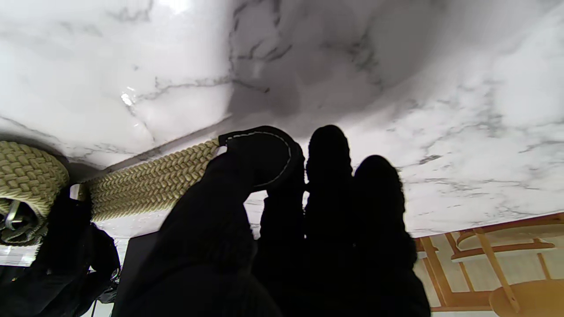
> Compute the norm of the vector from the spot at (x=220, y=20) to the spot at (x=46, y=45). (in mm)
About 66 mm
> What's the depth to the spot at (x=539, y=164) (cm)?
About 18.0 cm
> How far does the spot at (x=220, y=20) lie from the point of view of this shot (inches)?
About 3.2 in
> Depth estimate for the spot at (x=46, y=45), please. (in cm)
About 8.6 cm
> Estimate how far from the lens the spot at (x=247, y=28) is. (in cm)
About 8.3 cm
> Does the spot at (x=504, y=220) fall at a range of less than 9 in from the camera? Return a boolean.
False
